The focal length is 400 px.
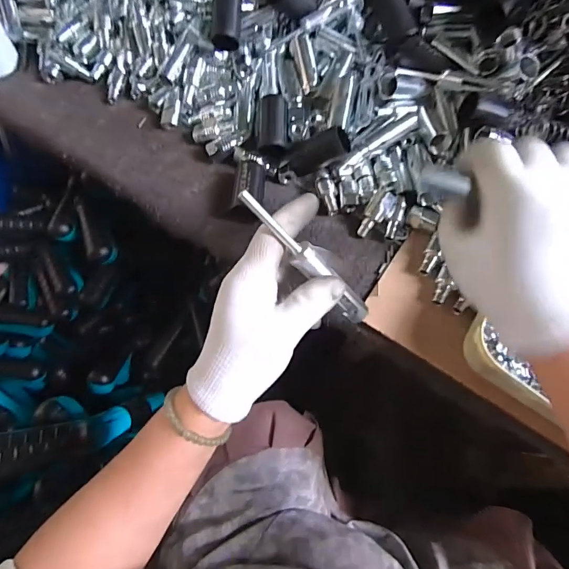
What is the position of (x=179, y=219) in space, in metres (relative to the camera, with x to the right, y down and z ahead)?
(-0.114, -0.071, 0.432)

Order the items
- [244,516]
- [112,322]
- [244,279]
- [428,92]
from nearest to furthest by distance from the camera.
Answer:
1. [244,279]
2. [244,516]
3. [428,92]
4. [112,322]

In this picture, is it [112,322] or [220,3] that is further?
[112,322]

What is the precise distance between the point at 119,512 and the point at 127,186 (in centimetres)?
32.4

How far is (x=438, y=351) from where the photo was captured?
1.206 ft

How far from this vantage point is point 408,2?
480mm

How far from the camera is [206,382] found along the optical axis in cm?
26.0

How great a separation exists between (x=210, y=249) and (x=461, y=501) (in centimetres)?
72.9

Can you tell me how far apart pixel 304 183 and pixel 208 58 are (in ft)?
0.64

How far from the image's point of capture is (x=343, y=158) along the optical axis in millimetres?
427

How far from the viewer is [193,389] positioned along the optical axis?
0.27 m

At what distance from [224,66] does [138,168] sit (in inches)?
6.32

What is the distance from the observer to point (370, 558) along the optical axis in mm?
419

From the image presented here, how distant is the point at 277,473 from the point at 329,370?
1.420ft

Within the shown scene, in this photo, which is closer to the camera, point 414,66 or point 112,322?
point 414,66

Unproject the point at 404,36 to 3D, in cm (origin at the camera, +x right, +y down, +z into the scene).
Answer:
(14.2, -29.2, 46.6)

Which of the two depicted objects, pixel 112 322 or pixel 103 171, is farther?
pixel 112 322

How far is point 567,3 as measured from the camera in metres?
0.39

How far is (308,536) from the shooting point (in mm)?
423

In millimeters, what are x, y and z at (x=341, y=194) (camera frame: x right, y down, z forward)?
(62, -98, 431)

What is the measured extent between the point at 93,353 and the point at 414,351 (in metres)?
0.49

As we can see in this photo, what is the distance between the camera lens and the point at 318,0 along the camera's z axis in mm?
490

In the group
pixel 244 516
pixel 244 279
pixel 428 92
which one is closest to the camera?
pixel 244 279
